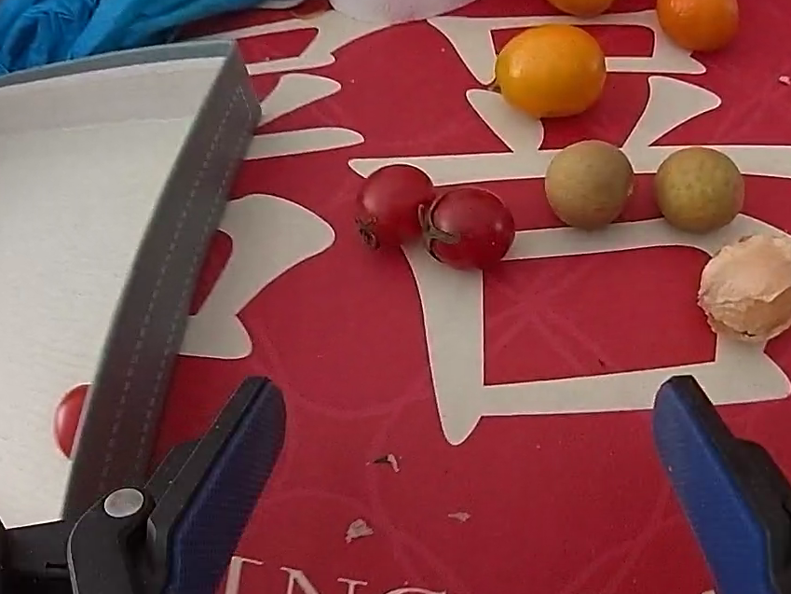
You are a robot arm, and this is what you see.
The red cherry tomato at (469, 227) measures 0.025 m across.
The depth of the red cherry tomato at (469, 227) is 0.153 m.
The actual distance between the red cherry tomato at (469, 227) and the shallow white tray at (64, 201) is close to 0.168 m.
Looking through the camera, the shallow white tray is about 0.190 m away.
